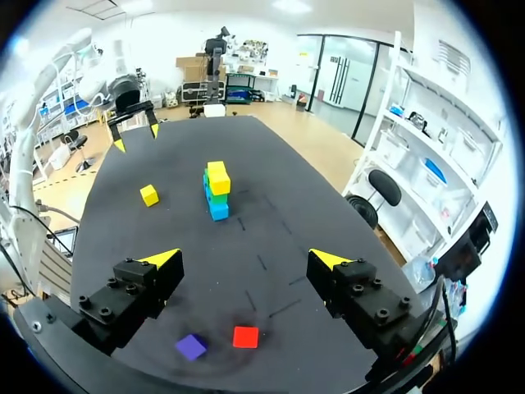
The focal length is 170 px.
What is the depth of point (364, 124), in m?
2.850
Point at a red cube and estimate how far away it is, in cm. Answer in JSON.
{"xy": [244, 336], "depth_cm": 16.2}
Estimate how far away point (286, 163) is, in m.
0.523
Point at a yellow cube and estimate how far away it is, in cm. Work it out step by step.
Pixel: (219, 180)
Edge pixels: (218, 171), (221, 195)
Span in pixels = √((221 − 218)² + (195 − 171)²) = 24 px
True span ≈ 4.2 cm
Depth = focal length × true span ÷ span in pixels = 170 × 4.2 ÷ 24 = 29.8 cm
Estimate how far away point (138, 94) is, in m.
0.305
